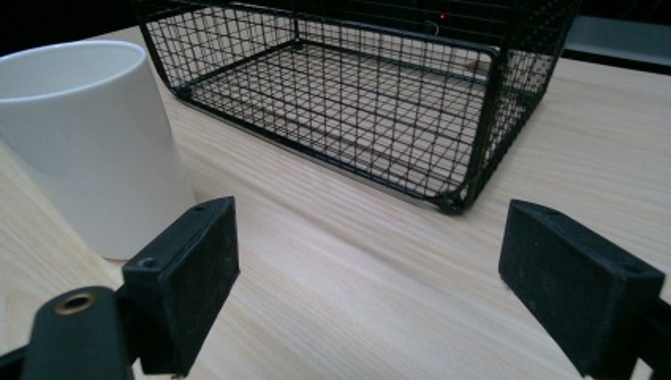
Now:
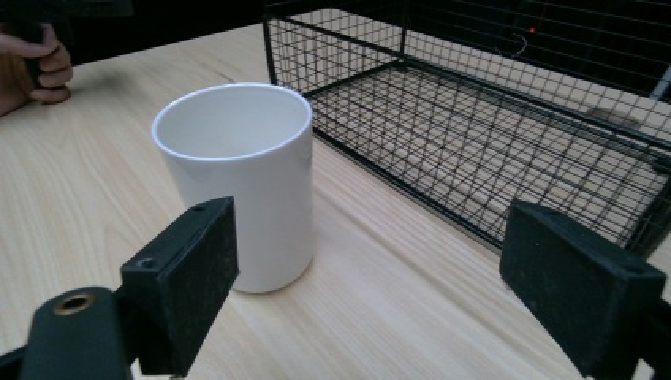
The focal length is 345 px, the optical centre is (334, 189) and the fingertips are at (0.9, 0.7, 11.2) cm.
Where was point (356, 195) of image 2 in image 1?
[246, 159]
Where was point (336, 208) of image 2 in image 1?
[225, 173]
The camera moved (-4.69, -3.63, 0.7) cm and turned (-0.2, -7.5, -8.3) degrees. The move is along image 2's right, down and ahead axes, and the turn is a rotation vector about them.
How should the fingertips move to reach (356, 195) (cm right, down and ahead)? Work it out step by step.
Same point in image 1: (246, 159)
Lens distortion: small
With the camera's turn undone = (246, 159) rotated by (0.2, 7.5, 8.3) degrees = (298, 150)
Shift in x = 298 - 356 = -58 px
Pixels from centre = 298 - 334 = -36 px
Depth = (focal length × move right - pixels from centre × move ahead) / shift = (345 × (-4.69) - (-36) × 0.7) / (-58) = (-1618.05 - (-25.2)) / (-58) = -1592.85 / (-58) = 27.5 cm
Right of the camera = (x - centre x) × depth / focal length = (356 - 334) × 27.5 / 345 = 1.8 cm
Down from the camera = (y - centre y) × depth / focal length = (195 - 189) × 27.5 / 345 = 0.5 cm
Offset = (right, down, depth) - fingertips = (1.8, 0.5, 27.5) - (0.9, 0.7, 11.2) = (0.9, -0.2, 16.3) cm
Between the fingers? no
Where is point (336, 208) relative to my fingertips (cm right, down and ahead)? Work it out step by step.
Same point in image 1: (225, 173)
Lens distortion: small
With the camera's turn undone = (225, 173) rotated by (0.2, 7.5, 8.3) degrees = (276, 160)
Shift in x = 276 - 336 = -60 px
Pixels from centre = 276 - 334 = -58 px
Depth = (focal length × move right - pixels from centre × move ahead) / shift = (345 × (-4.69) - (-58) × 0.7) / (-60) = (-1618.05 - (-40.6)) / (-60) = -1577.45 / (-60) = 26.3 cm
Right of the camera = (x - centre x) × depth / focal length = (336 - 334) × 26.3 / 345 = 0.2 cm
Down from the camera = (y - centre y) × depth / focal length = (208 - 189) × 26.3 / 345 = 1.4 cm
Offset = (right, down, depth) - fingertips = (0.2, 1.4, 26.3) - (0.9, 0.7, 11.2) = (-0.7, 0.7, 15.1) cm
Between the fingers? no
